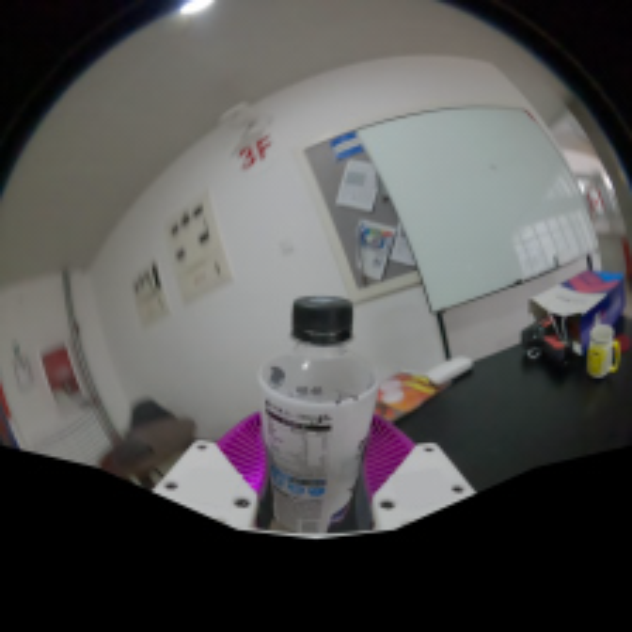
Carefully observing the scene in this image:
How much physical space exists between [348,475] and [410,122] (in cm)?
128.9

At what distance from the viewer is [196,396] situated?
1.99 metres

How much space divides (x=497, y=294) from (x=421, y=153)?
2.860ft

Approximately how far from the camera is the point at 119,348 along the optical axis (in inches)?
94.56

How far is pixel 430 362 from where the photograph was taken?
4.349ft

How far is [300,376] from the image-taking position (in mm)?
97

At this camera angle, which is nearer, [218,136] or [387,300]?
[387,300]

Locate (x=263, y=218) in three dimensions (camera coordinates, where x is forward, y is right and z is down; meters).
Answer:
(1.478, -0.337, -0.620)

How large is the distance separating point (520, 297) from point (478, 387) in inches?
41.67

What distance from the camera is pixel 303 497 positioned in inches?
4.19

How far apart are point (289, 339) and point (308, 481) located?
149.0 centimetres

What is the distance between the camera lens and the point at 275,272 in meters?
1.52

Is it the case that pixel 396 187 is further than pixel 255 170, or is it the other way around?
pixel 255 170

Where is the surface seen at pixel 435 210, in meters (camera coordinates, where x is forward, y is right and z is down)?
(0.836, 0.476, -0.418)

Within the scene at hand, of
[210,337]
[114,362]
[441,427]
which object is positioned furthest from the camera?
[114,362]

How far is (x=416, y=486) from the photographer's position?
0.07 meters

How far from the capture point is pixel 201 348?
72.46 inches

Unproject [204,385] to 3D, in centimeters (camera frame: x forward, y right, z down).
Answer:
(191.9, -96.5, 60.3)

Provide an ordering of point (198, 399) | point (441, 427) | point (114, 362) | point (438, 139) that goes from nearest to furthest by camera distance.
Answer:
point (441, 427), point (438, 139), point (198, 399), point (114, 362)

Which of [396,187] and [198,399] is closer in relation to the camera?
[396,187]

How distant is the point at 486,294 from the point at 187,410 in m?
2.56

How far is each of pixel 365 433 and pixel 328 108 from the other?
70.41 inches

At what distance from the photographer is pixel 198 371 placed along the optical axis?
1905mm
